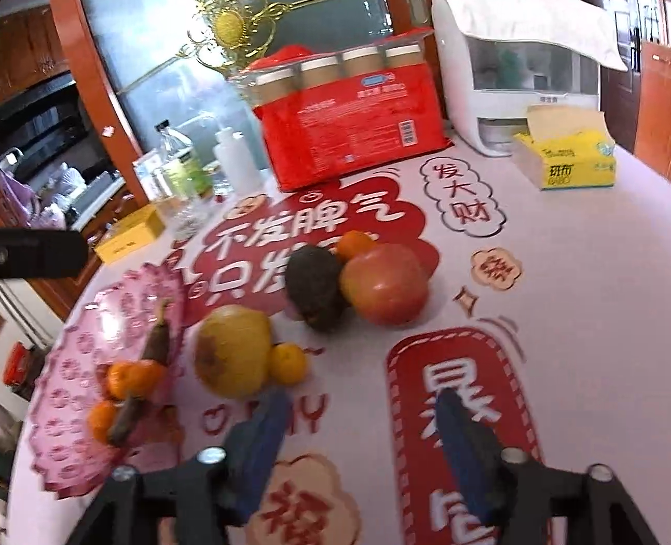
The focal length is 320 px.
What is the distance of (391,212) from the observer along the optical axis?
388 millimetres

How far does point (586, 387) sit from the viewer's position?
0.542ft

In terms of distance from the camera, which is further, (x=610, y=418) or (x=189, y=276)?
(x=189, y=276)

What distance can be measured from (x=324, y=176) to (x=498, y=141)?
11.00 inches

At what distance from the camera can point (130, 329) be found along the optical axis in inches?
13.15

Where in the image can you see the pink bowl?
(70, 421)

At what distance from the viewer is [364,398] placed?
21.9 cm

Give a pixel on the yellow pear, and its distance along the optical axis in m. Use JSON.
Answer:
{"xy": [233, 351], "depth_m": 0.207}

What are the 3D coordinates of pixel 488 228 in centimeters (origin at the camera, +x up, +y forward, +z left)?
(5.3, 32.0, -16.6)

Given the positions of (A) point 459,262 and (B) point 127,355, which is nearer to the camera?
(A) point 459,262

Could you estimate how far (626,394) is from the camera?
5.77 inches

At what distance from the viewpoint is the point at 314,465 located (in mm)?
190

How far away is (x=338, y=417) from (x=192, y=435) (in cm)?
13.5

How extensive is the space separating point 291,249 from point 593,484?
368mm

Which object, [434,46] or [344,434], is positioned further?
[434,46]

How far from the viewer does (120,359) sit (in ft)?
1.059

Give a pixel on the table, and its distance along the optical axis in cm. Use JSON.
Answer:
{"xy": [620, 317], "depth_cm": 19.2}

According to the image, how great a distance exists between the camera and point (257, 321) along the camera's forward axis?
231 millimetres

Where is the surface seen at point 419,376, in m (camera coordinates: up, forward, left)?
(-0.076, 0.219, -0.062)

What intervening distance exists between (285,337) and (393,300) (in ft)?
0.377
